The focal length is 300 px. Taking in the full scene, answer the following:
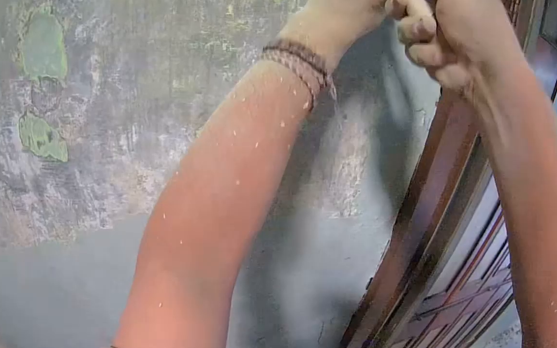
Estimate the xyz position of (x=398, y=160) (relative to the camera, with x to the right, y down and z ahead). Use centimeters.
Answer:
(17.4, -2.0, 40.7)

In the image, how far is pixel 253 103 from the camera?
194 millimetres

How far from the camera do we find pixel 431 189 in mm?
438

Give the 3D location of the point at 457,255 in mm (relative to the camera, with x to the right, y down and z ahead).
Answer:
(359, 164, 506)

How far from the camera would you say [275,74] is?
19.5cm

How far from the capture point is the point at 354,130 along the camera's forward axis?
0.371 meters

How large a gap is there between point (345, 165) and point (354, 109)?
0.080 metres

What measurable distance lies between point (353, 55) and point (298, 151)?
13.7 cm

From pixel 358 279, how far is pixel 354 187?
22.9 cm

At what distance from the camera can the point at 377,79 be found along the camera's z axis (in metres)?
0.340

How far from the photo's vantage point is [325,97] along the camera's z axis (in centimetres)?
34.4

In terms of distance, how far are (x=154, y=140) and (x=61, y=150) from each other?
131mm

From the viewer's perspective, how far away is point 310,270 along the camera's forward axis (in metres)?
0.507

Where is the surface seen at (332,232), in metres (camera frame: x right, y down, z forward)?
(0.085, 0.093, 0.460)

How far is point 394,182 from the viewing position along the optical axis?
428 mm

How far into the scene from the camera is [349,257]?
50.2 centimetres
